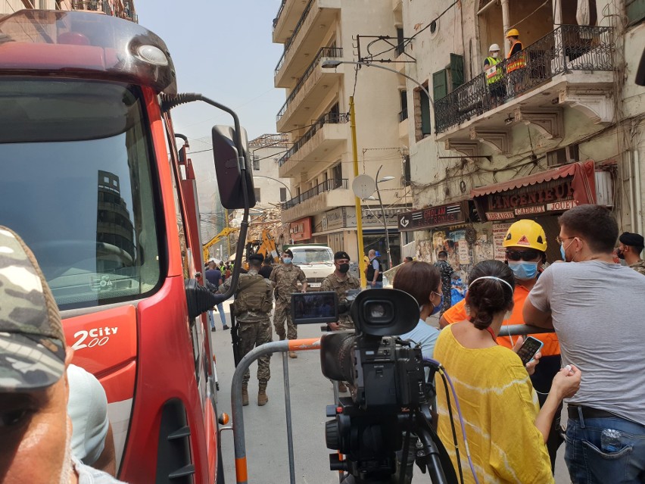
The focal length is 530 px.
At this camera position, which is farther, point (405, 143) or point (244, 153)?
point (405, 143)

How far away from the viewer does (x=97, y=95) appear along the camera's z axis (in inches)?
97.4

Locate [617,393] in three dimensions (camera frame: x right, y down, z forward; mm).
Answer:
(1209, 621, 2172)

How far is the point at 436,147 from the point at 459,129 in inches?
128

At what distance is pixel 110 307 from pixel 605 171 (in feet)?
31.5

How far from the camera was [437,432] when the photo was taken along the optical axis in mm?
2361

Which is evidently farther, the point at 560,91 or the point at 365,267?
the point at 365,267

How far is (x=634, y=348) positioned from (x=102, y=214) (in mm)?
2341

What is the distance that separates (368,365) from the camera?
175 centimetres

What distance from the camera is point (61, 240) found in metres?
2.28

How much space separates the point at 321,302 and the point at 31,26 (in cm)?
189

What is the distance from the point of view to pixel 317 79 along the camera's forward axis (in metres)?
28.0

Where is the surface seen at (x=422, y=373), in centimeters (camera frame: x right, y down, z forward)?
(33, 44, 176)

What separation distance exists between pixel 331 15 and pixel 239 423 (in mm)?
28421

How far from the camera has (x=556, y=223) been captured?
1135 cm

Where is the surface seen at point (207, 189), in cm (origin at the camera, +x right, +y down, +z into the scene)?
(-536, -242, 2458)

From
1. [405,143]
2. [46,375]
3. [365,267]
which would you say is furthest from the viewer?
[405,143]

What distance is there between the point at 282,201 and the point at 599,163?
4866cm

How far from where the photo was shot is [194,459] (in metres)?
2.34

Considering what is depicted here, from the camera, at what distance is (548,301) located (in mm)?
2508

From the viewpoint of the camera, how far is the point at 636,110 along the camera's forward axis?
30.0ft

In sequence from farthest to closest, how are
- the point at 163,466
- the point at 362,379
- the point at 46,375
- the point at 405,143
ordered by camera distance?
the point at 405,143, the point at 163,466, the point at 362,379, the point at 46,375

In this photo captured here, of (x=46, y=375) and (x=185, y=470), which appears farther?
(x=185, y=470)
